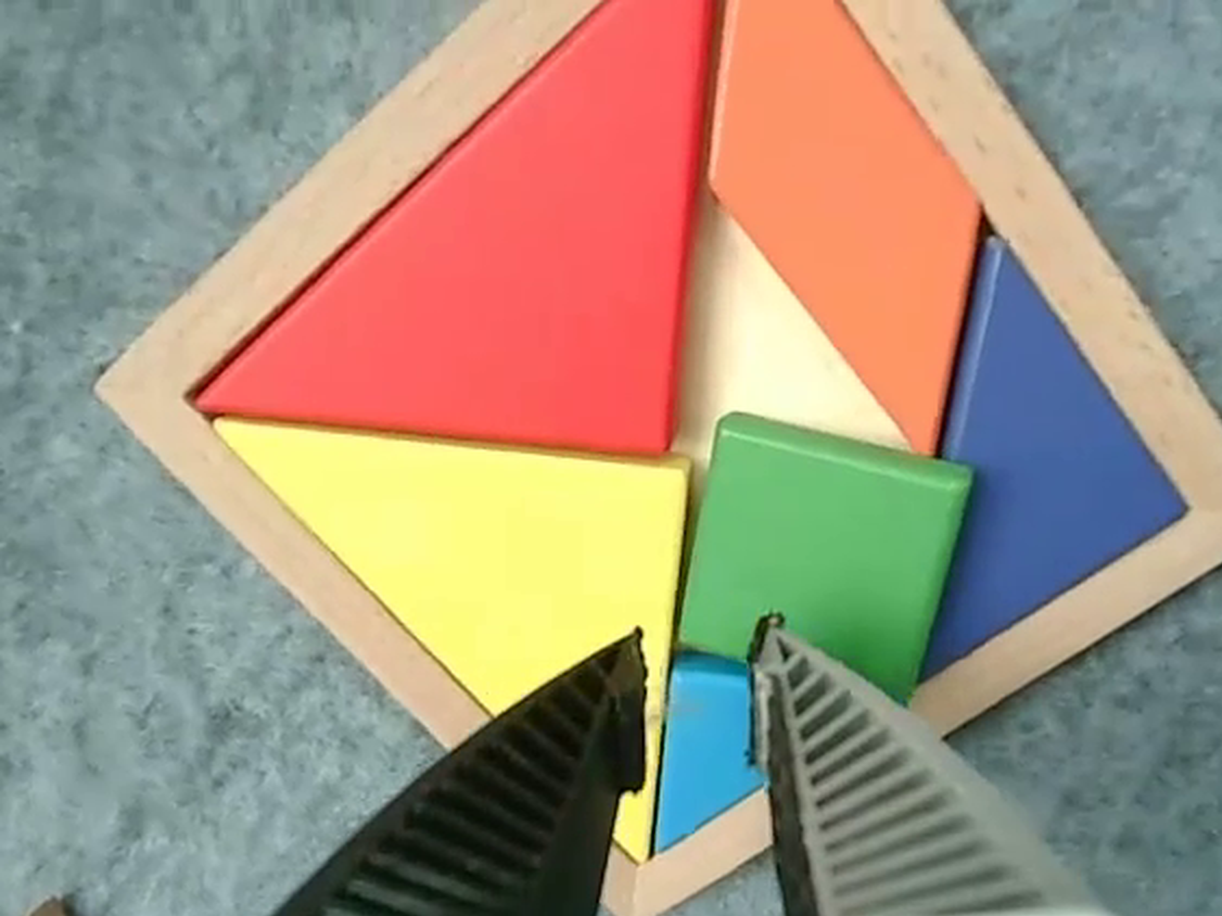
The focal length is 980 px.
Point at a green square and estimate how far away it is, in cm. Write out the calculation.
Position in the image: (821, 530)
Edge pixels: (698, 523), (942, 586)
Size in the image = sqrt((942 - 698)**2 + (586 - 523)**2) = 252 px
True size ~ 3.6 cm
Depth = focal length * true size / size in the image = 980 * 3.6 / 252 = 14.0 cm
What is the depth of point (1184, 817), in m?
0.159
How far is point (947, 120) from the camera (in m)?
0.122
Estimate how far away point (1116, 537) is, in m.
0.138
